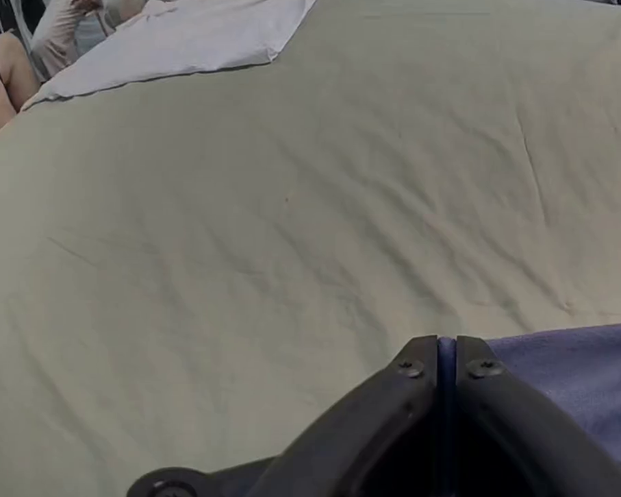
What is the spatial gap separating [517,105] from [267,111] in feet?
0.939

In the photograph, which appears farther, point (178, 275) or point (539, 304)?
point (178, 275)

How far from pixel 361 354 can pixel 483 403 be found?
164mm

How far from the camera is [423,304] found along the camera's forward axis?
0.809ft

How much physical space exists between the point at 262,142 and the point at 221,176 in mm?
58

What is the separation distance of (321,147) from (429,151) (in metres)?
0.105

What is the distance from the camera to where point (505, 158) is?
1.018ft

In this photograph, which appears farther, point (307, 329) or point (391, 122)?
point (391, 122)

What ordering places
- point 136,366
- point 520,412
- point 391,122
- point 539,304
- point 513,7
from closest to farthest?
1. point 520,412
2. point 539,304
3. point 136,366
4. point 391,122
5. point 513,7

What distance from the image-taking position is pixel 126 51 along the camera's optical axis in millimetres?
714

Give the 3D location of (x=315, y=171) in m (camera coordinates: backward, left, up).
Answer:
(-0.350, -0.003, 0.068)

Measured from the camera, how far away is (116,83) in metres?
0.598

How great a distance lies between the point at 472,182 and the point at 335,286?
14.5 centimetres

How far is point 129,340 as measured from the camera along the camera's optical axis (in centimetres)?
28.1

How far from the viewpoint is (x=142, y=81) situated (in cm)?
58.1

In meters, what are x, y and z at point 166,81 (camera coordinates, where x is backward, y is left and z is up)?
(-0.552, 0.237, 0.236)

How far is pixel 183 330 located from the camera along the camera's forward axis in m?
0.277

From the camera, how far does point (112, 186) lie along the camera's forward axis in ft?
1.325

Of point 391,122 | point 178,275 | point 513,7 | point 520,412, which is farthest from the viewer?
point 513,7

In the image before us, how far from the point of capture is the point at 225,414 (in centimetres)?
23.4

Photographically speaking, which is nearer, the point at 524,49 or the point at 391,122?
the point at 391,122

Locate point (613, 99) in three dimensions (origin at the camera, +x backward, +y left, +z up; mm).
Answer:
(-333, -351, 171)

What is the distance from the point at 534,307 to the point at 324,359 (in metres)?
0.139
